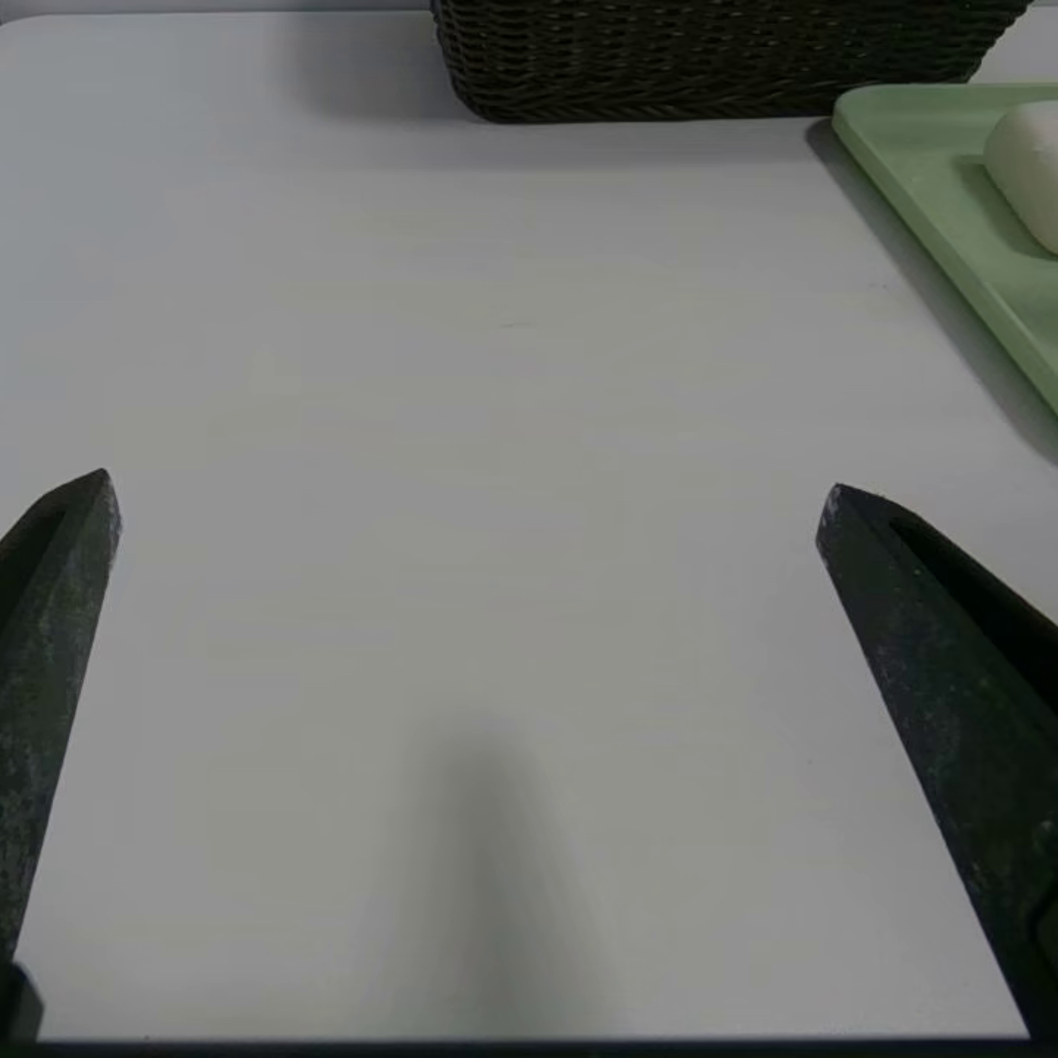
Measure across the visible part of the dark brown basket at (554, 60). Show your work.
Physical size ~ 23.7 cm
Edge pixels: (447, 60), (979, 60)
Size in the image = 979 - 447 = 532 px
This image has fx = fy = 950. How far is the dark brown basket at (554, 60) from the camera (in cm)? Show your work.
Distance = focal length * physical size / size in the image = 950 * 23.7 / 532 = 42.3 cm
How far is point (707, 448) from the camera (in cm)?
26.7
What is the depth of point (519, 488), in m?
0.258
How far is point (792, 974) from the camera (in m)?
0.165
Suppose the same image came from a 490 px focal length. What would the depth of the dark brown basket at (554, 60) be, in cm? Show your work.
Distance = focal length * physical size / size in the image = 490 * 23.7 / 532 = 21.8 cm
